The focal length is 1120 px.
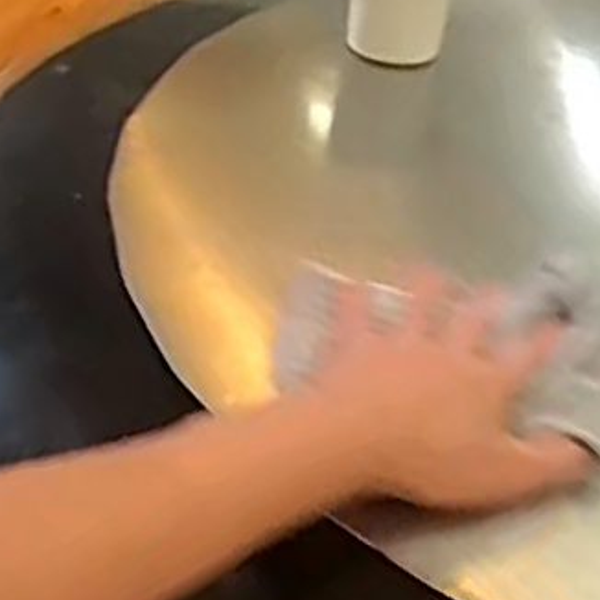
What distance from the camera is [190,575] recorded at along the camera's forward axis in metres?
0.385

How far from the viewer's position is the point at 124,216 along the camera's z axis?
72.2 cm

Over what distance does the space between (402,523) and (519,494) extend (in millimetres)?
52

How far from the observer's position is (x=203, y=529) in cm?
38.1

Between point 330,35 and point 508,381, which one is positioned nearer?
point 508,381

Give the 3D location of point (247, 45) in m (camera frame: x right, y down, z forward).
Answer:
(-0.039, -0.192, 0.847)

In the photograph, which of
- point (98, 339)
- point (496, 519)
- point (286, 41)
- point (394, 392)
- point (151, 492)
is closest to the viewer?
point (151, 492)

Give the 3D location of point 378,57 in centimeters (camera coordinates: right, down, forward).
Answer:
(5.8, -17.9, 83.4)

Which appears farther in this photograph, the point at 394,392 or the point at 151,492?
the point at 394,392

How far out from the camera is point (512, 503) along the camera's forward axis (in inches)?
18.74

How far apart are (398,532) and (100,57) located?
0.474m

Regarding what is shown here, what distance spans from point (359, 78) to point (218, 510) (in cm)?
58.6

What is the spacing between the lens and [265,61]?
2.837 feet

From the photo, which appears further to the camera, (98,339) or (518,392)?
(98,339)

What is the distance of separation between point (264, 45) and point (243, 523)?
0.539 meters

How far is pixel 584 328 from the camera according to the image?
0.554 meters

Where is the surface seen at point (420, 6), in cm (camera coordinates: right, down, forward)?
(8.7, -21.1, 81.2)

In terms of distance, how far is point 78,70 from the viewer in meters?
0.794

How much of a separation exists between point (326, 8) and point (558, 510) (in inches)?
20.99

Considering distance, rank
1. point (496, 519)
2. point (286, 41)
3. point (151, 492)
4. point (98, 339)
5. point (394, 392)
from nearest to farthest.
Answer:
point (151, 492)
point (394, 392)
point (496, 519)
point (98, 339)
point (286, 41)

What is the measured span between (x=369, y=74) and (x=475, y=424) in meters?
0.509

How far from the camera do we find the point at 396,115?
927mm

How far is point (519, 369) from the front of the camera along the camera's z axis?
0.526 metres
